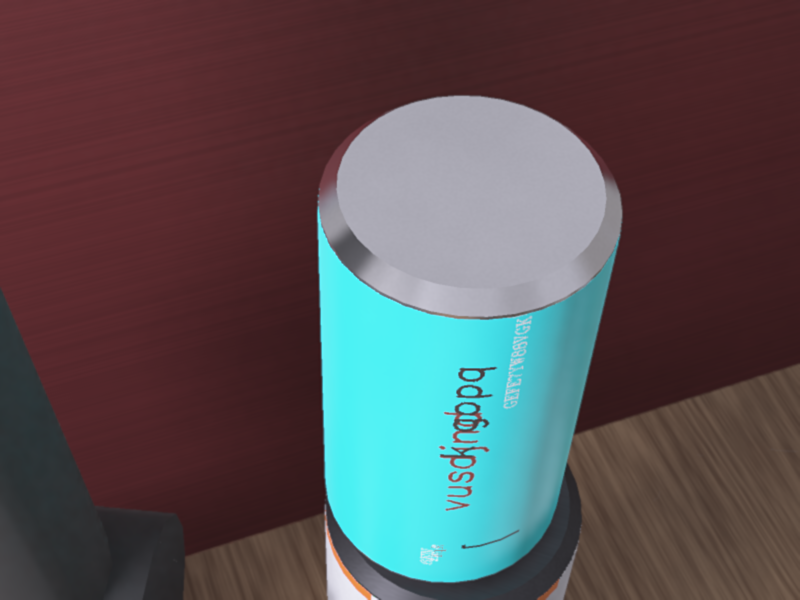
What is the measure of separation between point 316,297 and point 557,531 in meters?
0.39

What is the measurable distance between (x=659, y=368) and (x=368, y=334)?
68.9 centimetres

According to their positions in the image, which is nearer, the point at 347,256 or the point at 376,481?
the point at 347,256

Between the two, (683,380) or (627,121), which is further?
(683,380)

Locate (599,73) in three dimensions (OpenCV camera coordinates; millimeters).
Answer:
(105, -119, 679)

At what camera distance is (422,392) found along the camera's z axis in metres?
0.28

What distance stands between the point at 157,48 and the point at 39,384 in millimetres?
251

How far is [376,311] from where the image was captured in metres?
0.27

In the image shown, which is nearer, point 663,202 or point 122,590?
point 122,590

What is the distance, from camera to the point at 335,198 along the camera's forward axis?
275 millimetres

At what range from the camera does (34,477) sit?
1.135 ft

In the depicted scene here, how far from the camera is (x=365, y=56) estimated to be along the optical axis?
0.61 m

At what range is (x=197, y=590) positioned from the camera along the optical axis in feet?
2.06

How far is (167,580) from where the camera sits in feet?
1.54

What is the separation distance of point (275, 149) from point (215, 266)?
82 millimetres

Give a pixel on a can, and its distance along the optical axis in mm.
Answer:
(457, 328), 263 mm

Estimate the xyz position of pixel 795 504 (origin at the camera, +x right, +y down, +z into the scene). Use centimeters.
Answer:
(20.4, 10.6, 66.8)

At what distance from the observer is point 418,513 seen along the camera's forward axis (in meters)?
0.32
